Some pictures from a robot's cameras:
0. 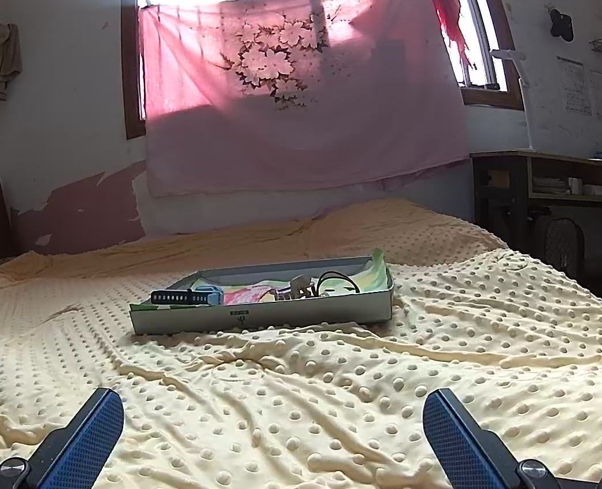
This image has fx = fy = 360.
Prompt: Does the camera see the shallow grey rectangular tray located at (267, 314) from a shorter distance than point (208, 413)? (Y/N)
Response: N

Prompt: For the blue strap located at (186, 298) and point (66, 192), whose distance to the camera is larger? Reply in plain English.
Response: Point (66, 192) sits farther back.

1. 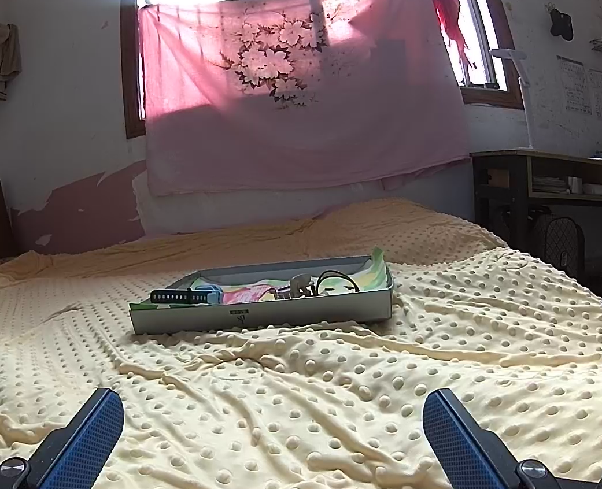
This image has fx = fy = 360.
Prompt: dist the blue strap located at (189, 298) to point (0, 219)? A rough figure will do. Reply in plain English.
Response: They're about 174 centimetres apart.

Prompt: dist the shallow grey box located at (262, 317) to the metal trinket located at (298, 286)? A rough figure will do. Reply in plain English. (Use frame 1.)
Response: Somewhere around 7 centimetres.

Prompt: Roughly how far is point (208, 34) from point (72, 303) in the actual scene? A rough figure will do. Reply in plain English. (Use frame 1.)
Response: It comes to 129 centimetres.

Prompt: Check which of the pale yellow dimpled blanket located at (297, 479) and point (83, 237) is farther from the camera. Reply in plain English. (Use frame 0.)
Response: My answer is point (83, 237).

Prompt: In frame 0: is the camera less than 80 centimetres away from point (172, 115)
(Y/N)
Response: N

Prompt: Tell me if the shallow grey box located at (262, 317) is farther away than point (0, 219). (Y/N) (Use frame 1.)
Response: N

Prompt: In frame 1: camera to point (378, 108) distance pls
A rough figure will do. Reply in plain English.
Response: It's 131 centimetres away.

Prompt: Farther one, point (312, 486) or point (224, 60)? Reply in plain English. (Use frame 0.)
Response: It would be point (224, 60).

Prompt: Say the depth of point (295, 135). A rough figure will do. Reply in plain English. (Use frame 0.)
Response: It's about 136 centimetres away.

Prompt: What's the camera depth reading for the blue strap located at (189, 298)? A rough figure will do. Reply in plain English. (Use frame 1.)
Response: The blue strap located at (189, 298) sits about 43 centimetres away.

